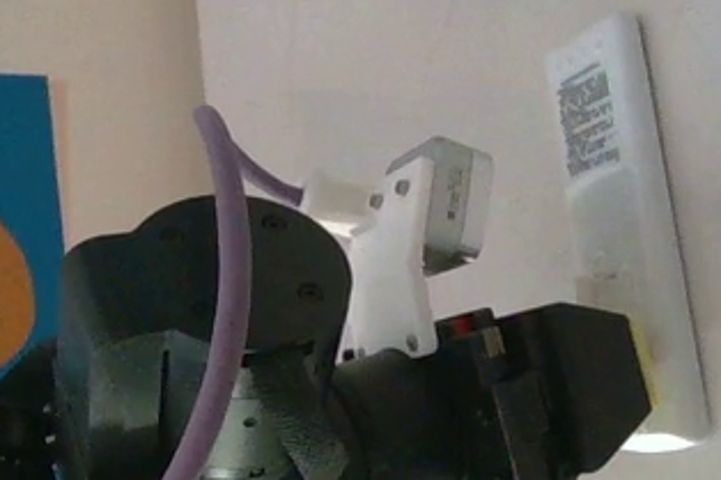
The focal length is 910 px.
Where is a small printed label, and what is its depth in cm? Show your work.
Position in the image: (586, 120)
Edge pixels: (580, 71), (594, 169)
Span in the image = √((594 − 580)² + (169 − 71)²) = 99 px
Actual span ≈ 4.3 cm
Distance = focal length × actual span / span in the image = 910 × 4.3 / 99 = 39.5 cm
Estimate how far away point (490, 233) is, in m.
0.479
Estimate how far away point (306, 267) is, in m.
0.226
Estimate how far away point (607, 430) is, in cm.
30.9
